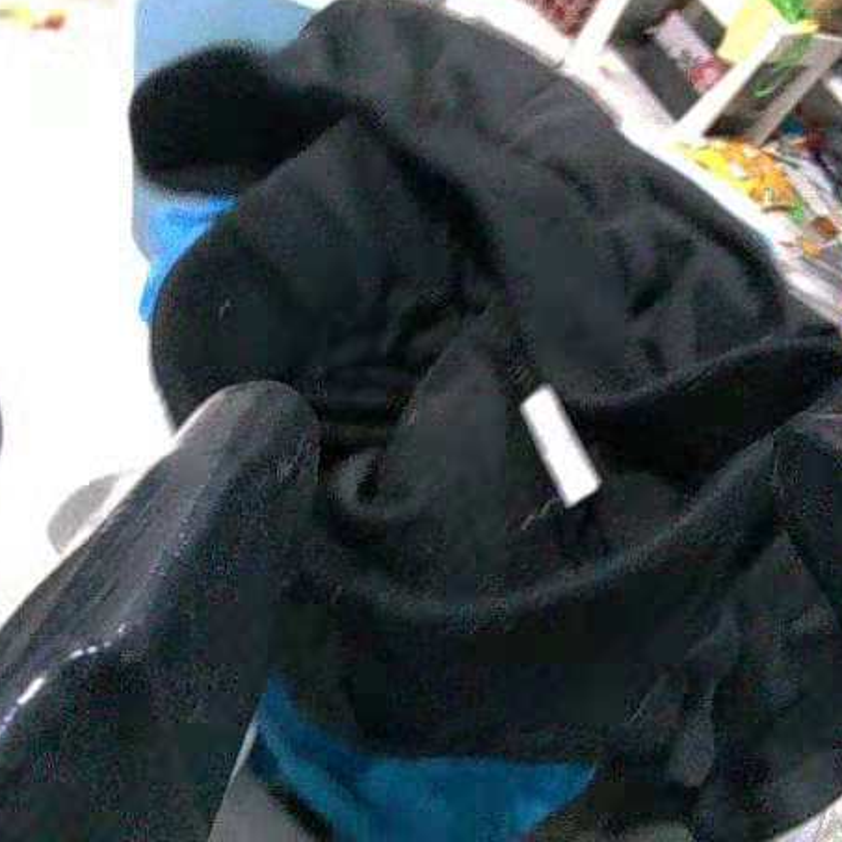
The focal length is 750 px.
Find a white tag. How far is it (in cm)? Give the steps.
Pixel: (558, 447)
Edges: (533, 393), (586, 499)
Apparent size = sqrt((586 - 533)**2 + (499 - 393)**2) = 119 px
Actual size ~ 3.0 cm
Depth = focal length * actual size / apparent size = 750 * 3.0 / 119 = 18.9 cm
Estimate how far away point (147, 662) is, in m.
0.058
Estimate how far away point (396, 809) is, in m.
0.243
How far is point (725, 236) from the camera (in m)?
0.239
